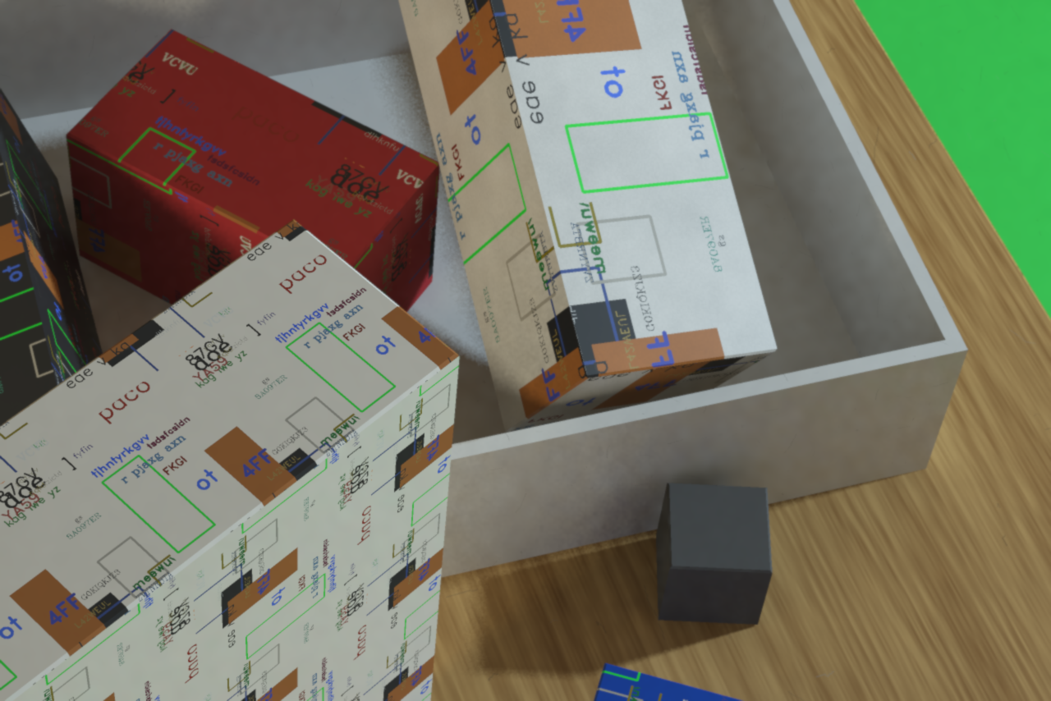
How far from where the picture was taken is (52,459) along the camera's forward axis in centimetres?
55.8

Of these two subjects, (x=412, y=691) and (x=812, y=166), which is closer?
(x=412, y=691)

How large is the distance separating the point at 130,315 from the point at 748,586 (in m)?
0.264

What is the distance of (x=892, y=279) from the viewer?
922mm

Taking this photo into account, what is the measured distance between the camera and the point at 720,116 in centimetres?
104.3

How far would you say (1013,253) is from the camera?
2.115 m

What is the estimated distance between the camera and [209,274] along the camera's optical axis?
3.053 ft

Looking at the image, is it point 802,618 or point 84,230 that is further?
point 84,230

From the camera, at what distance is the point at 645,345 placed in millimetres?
850

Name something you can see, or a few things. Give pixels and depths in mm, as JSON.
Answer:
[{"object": "box", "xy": [240, 177], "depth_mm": 909}]

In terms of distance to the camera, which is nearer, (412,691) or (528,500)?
(412,691)

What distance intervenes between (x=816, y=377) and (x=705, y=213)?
70 mm

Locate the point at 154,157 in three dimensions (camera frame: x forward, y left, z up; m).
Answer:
(0.912, 0.137, 0.071)

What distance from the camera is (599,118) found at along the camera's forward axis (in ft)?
2.857

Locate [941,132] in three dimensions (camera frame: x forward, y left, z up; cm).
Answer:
(219.5, -36.9, 19.3)

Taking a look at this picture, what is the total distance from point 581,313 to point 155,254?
189 millimetres

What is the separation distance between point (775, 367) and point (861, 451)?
0.062 m

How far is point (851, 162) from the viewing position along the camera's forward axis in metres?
0.940
